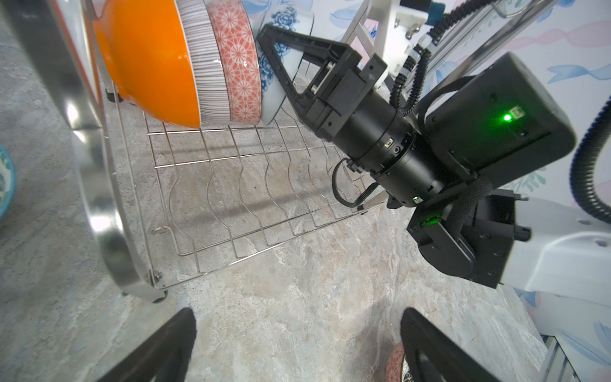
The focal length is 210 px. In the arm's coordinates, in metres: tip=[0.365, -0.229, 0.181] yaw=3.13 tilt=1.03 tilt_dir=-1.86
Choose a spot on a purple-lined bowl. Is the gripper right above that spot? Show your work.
Purple-lined bowl: pixel (238, 66)
Spot straight below the gripper: (230, 321)
Error right in the image ≈ -0.045 m (as if seen from straight overhead; perspective puts the point's pixel right of the landing spot)
Error up in the image ≈ 0.184 m
Image right, in the arm's axes = (cos(yaw), sin(yaw)) = (cos(3.13), sin(3.13)) = (-1.000, 0.012)
Image up, in the arm's axes = (-sin(yaw), cos(yaw)) = (-0.012, -1.000)
Move = error right × image right + error up × image up = -0.045 × (-1.000, 0.012) + 0.184 × (-0.012, -1.000) = (0.043, -0.185) m
New position = tip + move = (0.365, -0.229) + (0.043, -0.185) = (0.408, -0.414) m
Distance to move = √(0.043² + (-0.185)²) = 0.190 m
Lined up (within 0.02 m)? 0.190 ≥ 0.02, so no
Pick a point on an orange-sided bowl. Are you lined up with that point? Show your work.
Orange-sided bowl: pixel (149, 60)
Spot straight below the gripper: (230, 321)
Error right in the image ≈ -0.105 m
Error up in the image ≈ 0.157 m
Image right, in the arm's axes = (cos(yaw), sin(yaw)) = (cos(3.13), sin(3.13)) = (-1.000, 0.012)
Image up, in the arm's axes = (-sin(yaw), cos(yaw)) = (-0.012, -1.000)
Move = error right × image right + error up × image up = -0.105 × (-1.000, 0.012) + 0.157 × (-0.012, -1.000) = (0.103, -0.158) m
New position = tip + move = (0.365, -0.229) + (0.103, -0.158) = (0.468, -0.387) m
Distance to move = √(0.103² + (-0.158)²) = 0.189 m
Lined up (within 0.02 m)? 0.189 ≥ 0.02, so no
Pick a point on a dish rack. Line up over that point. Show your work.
Dish rack: pixel (102, 212)
Spot straight below the gripper: (230, 321)
Error right in the image ≈ -0.089 m
Error up in the image ≈ 0.041 m
Image right, in the arm's axes = (cos(yaw), sin(yaw)) = (cos(3.13), sin(3.13)) = (-1.000, 0.012)
Image up, in the arm's axes = (-sin(yaw), cos(yaw)) = (-0.012, -1.000)
Move = error right × image right + error up × image up = -0.089 × (-1.000, 0.012) + 0.041 × (-0.012, -1.000) = (0.089, -0.042) m
New position = tip + move = (0.365, -0.229) + (0.089, -0.042) = (0.454, -0.271) m
Distance to move = √(0.089² + (-0.042)²) = 0.098 m
Lined up already (within 0.02 m)? 0.098 ≥ 0.02, so no
